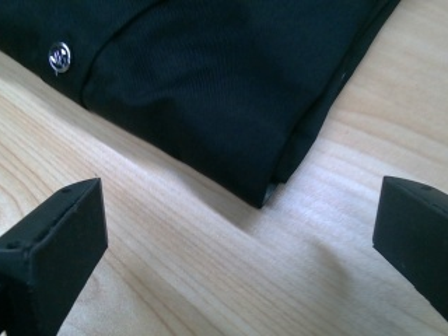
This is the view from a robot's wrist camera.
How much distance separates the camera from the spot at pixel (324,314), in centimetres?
10.5
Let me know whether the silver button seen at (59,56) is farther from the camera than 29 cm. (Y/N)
N.
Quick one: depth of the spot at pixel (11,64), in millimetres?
149
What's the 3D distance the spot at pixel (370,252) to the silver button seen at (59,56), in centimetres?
14.3
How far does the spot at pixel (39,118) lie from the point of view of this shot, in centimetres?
13.5
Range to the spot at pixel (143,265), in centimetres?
10.9
